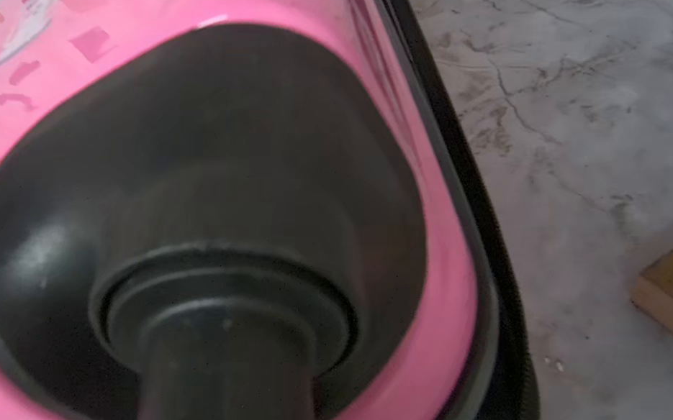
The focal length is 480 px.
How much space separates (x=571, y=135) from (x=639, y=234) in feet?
0.26

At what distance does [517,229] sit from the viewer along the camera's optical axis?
34.3 cm

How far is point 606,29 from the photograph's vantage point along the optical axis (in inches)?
16.23

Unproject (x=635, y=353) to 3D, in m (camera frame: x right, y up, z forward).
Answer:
(0.145, -0.069, 0.286)

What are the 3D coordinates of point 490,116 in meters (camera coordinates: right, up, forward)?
(0.106, 0.063, 0.400)

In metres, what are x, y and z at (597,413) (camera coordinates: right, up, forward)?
(0.124, -0.095, 0.274)

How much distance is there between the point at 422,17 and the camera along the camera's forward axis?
489mm

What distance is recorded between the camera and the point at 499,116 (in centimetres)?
39.8

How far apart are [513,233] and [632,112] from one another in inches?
4.15

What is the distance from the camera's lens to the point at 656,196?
1.084ft

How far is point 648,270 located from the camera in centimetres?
27.7

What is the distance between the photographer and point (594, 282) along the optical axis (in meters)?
0.31

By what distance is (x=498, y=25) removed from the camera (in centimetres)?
45.1

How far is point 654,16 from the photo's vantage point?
0.41 m
